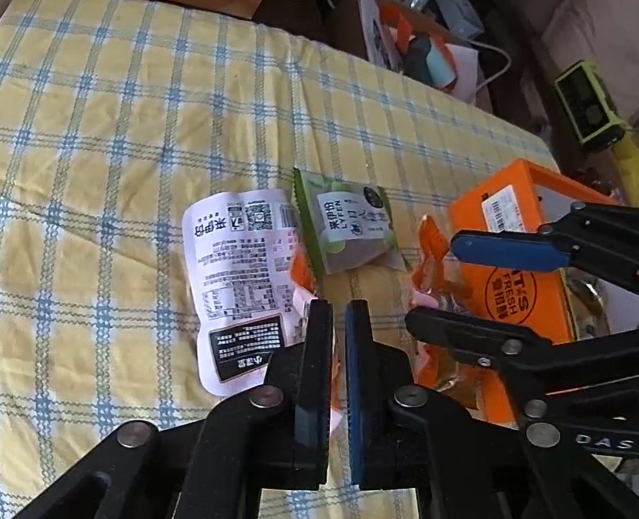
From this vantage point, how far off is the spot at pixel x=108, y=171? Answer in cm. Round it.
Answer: 20 centimeters
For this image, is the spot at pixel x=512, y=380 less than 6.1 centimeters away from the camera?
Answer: nope
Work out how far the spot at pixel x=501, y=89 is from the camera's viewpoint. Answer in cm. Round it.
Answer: 78 centimeters
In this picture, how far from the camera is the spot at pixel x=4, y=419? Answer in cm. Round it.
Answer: 14 centimeters
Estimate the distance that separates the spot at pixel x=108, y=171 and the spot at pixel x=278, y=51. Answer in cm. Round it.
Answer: 16 centimeters
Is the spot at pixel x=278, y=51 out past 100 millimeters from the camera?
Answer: yep
